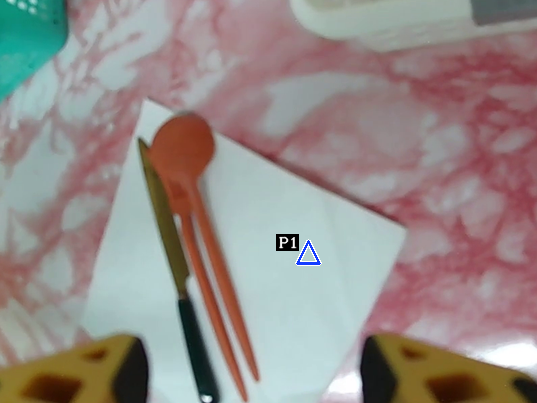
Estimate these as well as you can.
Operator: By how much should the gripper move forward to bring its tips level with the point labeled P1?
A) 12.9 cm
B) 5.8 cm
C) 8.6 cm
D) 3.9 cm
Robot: A
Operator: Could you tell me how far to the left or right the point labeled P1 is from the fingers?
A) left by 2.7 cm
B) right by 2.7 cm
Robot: B
